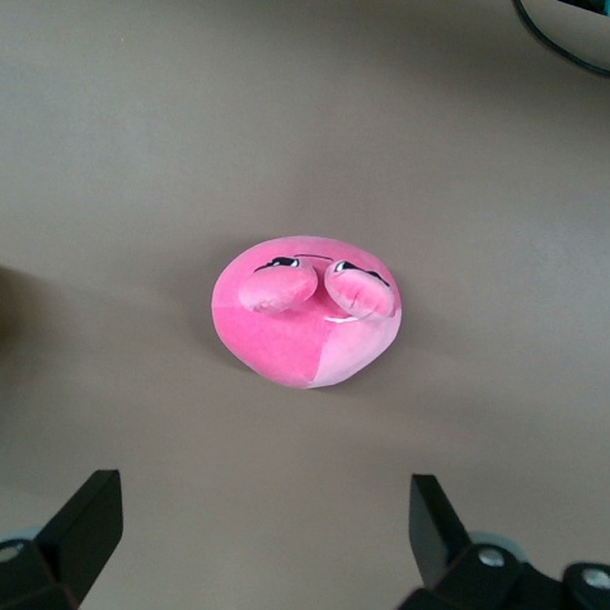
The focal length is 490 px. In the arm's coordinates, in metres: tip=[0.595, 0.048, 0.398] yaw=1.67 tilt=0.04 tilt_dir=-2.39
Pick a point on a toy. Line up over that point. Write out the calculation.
Toy: pixel (306, 308)
Going straight down, the gripper lands at: (295, 349)
Offset right in the picture ~ 0.011 m
Offset up in the picture ~ 0.038 m
Picture right, in the arm's axes = (cos(yaw), sin(yaw)) = (cos(1.67), sin(1.67)) = (-0.099, 0.995)
Picture up, in the arm's axes = (-sin(yaw), cos(yaw)) = (-0.995, -0.099)
Move = offset right * picture right + offset up * picture up = 0.011 * (-0.099, 0.995) + 0.038 * (-0.995, -0.099) = (-0.039, 0.007) m
New position = tip + move = (0.595, 0.048) + (-0.039, 0.007) = (0.556, 0.055) m
Distance to move = sqrt((-0.039)**2 + 0.007**2) = 0.040 m
Lined up already (within 0.02 m)? 0.040 >= 0.02, so no
